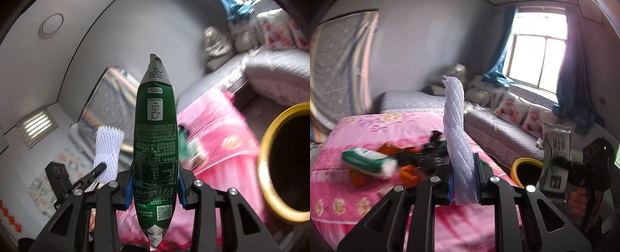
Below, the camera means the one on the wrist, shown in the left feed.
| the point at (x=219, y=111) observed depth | 41.2 centimeters |
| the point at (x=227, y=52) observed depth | 120.7 centimeters |
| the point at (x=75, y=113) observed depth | 265.1 centimeters |
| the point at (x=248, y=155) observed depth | 20.7 centimeters |
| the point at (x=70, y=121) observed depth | 275.5 centimeters |
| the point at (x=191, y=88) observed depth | 166.7 centimeters |
